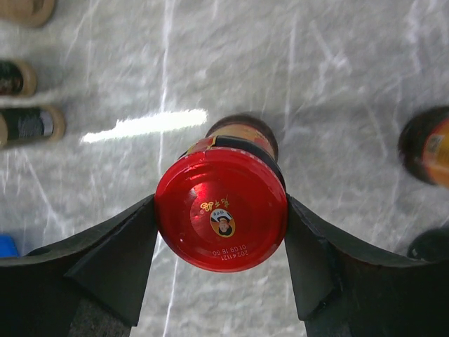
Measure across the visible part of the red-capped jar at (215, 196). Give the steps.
True span ~ 6.1 cm
Edges: (156, 206), (284, 185)
Span in the image = sqrt((284 - 156)**2 + (206 - 185)**2) = 130 px
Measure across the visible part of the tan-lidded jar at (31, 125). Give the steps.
True span ~ 3.0 cm
Edges: (31, 107), (32, 141)
Span in the image = sqrt((32 - 31)**2 + (141 - 107)**2) = 34 px
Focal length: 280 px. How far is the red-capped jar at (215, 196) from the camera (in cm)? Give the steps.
Distance = focal length * true span / span in the image = 280 * 6.1 / 130 = 13.1 cm
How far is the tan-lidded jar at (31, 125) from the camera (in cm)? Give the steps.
Distance = focal length * true span / span in the image = 280 * 3.0 / 34 = 24.7 cm
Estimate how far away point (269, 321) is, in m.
0.303
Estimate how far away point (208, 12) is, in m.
0.238
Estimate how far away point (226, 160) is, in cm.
12.1
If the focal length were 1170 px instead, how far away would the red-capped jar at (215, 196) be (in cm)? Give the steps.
Distance = focal length * true span / span in the image = 1170 * 6.1 / 130 = 54.9 cm
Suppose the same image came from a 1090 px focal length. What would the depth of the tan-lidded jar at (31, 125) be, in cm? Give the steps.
Distance = focal length * true span / span in the image = 1090 * 3.0 / 34 = 96.2 cm
